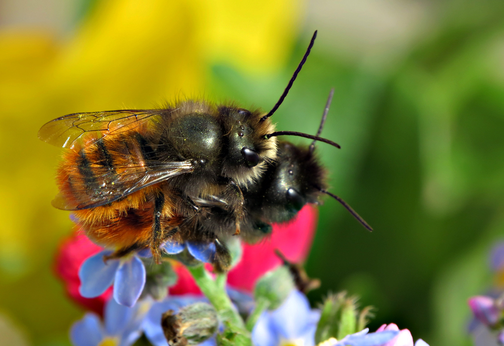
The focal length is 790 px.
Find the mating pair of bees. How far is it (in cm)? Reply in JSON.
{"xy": [184, 175], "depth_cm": 3.9}
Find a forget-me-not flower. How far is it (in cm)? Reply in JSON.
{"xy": [130, 271], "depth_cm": 4.0}
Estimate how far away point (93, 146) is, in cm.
3.9
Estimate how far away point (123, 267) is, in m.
0.040
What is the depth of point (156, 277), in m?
0.042
